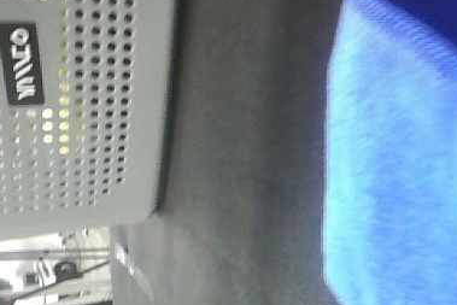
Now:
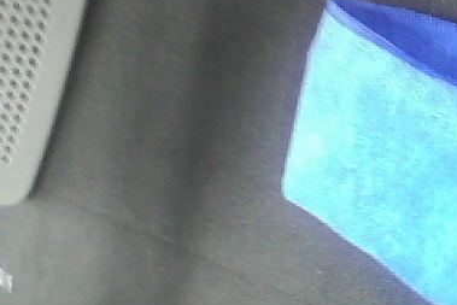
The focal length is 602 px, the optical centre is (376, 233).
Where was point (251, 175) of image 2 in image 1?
[322, 222]
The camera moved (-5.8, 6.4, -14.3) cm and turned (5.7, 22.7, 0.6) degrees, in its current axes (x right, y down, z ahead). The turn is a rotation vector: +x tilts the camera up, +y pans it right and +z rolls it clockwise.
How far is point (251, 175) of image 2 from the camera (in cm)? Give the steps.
In image 1: (322, 222)
Lens distortion: small
Without the rotation = (322, 222) rotated by (-5.7, -22.7, -0.6) degrees = (58, 287)
Shift in x = 58 - 251 = -193 px
Pixels from centre = 58 - 376 = -318 px
Depth = (focal length * move right - pixels from centre * move ahead) / shift = (602 * (-5.8) - (-318) * (-14.3)) / (-193) = (-3491.6 - 4547.4) / (-193) = -8039 / (-193) = 41.7 cm
